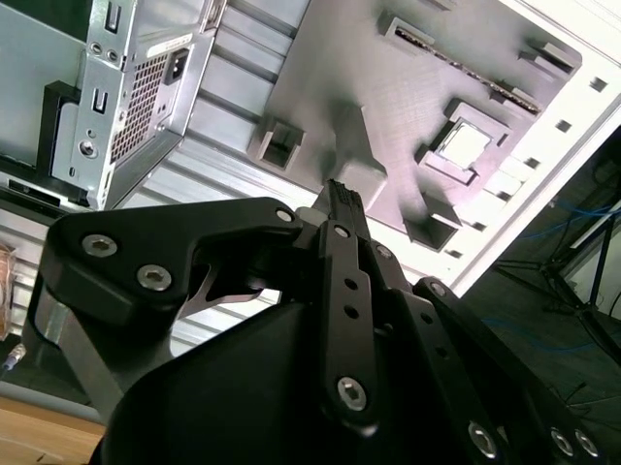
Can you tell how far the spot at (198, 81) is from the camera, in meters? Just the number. 0.33
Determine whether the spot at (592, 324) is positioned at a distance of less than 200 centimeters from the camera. Yes.
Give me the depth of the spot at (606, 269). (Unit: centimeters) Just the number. 129
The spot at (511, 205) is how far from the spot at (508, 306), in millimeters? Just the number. 1351
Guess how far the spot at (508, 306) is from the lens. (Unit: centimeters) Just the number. 155
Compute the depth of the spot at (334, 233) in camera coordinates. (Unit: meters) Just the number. 0.12
